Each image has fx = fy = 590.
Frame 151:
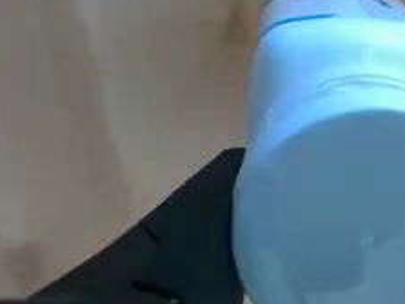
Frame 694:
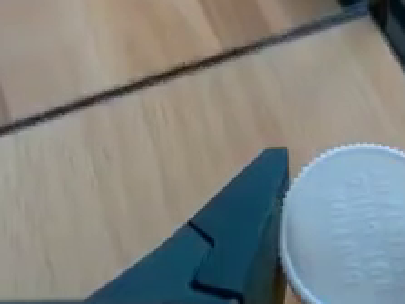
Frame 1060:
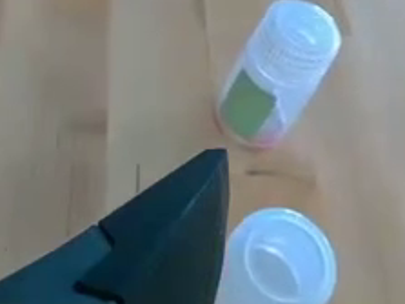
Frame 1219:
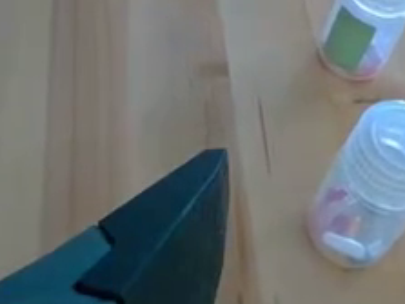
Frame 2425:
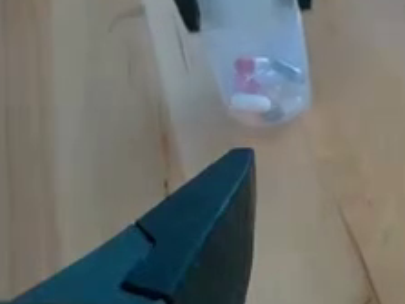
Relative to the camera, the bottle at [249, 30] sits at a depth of 189 millimeters.
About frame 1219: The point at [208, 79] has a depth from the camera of 269 millimeters.
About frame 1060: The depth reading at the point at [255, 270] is 165 millimeters.
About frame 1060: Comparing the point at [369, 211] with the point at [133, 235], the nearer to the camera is the point at [133, 235].
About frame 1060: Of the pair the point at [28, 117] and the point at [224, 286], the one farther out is the point at [28, 117].
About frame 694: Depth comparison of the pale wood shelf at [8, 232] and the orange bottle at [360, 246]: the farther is the pale wood shelf.
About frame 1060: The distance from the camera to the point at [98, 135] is 248 millimeters.
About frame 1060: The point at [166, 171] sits 247 millimeters from the camera.
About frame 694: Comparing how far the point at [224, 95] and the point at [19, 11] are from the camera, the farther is the point at [19, 11].
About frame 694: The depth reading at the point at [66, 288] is 157 millimeters.
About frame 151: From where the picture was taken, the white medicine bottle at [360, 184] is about 76 millimeters away.
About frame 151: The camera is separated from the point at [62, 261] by 217 millimeters.
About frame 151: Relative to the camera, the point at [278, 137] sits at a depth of 76 millimeters.
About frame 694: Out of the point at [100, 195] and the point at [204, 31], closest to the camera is the point at [100, 195].
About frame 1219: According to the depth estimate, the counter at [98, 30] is 278 millimeters from the camera.
